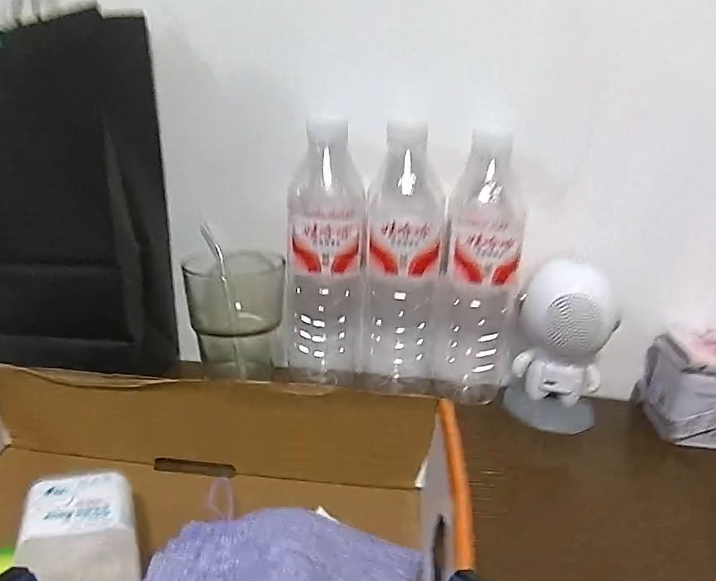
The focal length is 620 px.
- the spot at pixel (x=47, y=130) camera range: 413 mm
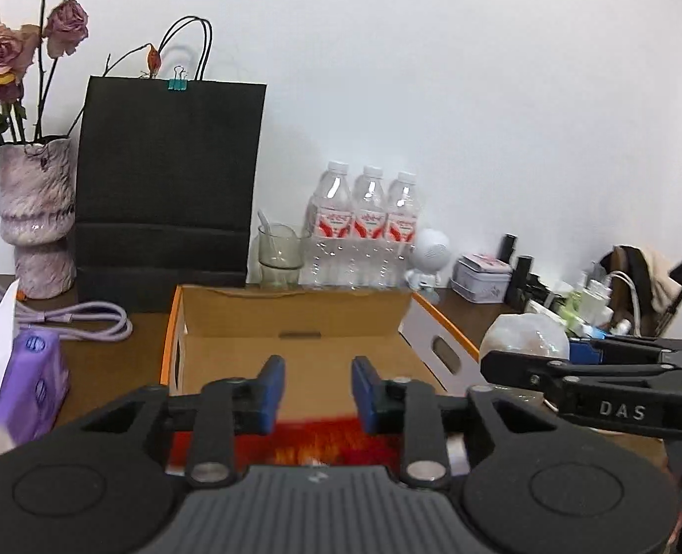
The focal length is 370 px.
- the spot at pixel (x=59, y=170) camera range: 391 mm
